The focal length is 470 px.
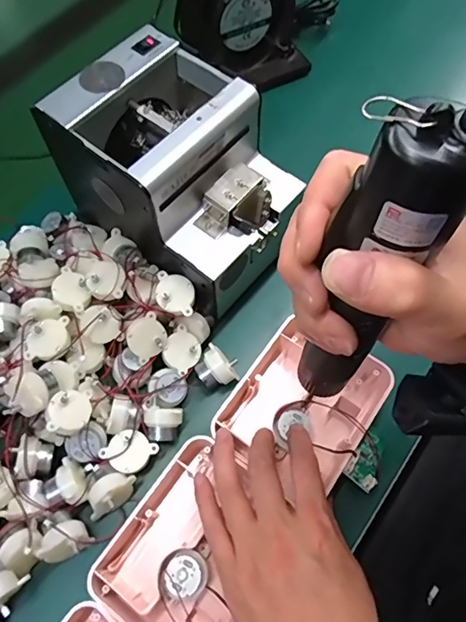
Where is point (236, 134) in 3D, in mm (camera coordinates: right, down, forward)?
(3, -139, 371)

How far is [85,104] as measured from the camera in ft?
1.14

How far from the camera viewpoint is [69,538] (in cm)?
33.4

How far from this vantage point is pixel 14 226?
18.84 inches

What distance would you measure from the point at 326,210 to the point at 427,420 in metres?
0.14

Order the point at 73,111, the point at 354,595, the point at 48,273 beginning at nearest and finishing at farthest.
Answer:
the point at 354,595 → the point at 73,111 → the point at 48,273

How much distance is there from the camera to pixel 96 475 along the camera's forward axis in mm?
360

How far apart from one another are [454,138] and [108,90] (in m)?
0.29

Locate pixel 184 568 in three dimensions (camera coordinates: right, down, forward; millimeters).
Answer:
(-33, 174, 318)

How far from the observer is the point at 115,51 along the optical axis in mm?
372

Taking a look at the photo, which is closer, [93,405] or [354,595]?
[354,595]

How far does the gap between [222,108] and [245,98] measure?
0.071 ft

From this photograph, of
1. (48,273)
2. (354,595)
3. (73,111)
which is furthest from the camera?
(48,273)

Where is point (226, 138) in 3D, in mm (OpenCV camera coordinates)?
(-5, -133, 361)

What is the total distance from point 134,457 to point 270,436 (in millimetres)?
107

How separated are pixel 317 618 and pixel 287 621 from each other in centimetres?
1.7

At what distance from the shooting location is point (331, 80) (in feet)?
1.97

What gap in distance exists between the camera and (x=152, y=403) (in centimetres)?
37.6

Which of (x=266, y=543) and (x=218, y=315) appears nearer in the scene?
(x=266, y=543)

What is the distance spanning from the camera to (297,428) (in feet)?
1.15

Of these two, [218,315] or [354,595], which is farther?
[218,315]

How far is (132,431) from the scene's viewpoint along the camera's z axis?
1.209 feet

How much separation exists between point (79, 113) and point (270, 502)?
30.3cm
